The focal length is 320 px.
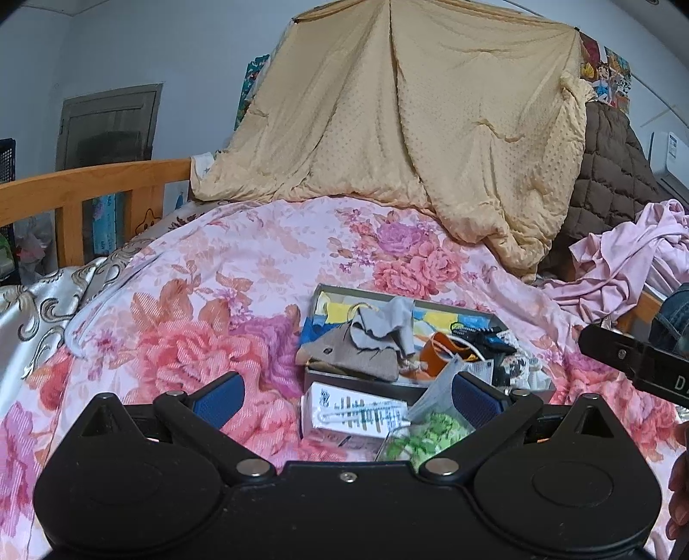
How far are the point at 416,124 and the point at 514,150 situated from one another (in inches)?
13.82

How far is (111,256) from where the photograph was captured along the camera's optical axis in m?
0.40

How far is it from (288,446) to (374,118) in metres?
1.00

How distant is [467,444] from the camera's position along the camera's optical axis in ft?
0.23

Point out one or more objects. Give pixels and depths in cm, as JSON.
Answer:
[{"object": "floral quilt", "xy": [215, 302], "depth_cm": 38.0}, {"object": "white carton", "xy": [353, 414], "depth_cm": 29.9}, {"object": "wooden bed rail", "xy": [86, 185], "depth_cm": 37.3}, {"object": "grey cloth", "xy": [387, 323], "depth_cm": 38.7}, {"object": "tan cloth", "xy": [349, 355], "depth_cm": 34.2}, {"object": "yellow blanket", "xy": [408, 129], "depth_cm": 93.6}]

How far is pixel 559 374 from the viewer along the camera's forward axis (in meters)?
0.46

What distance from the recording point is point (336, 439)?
0.913 ft

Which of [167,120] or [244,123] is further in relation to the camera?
[167,120]

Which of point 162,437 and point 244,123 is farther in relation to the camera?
point 244,123

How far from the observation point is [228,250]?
1.543 ft

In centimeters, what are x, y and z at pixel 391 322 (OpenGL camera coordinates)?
(5.1, -3.0, -38.7)

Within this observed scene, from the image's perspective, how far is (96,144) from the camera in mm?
1261

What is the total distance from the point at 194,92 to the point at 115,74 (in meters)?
0.64

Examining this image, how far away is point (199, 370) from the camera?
0.908ft

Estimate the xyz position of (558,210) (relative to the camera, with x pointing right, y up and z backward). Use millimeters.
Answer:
(591, 244, -747)

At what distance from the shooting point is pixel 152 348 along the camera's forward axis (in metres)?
0.27

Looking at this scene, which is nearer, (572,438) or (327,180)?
(572,438)

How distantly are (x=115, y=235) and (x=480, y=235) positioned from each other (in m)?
1.76
